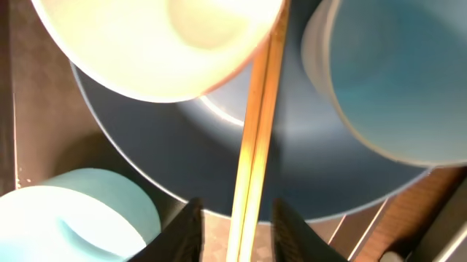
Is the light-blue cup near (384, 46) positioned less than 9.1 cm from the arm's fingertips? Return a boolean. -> false
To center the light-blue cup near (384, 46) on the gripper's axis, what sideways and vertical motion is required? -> right: 8.9 cm, up: 5.9 cm
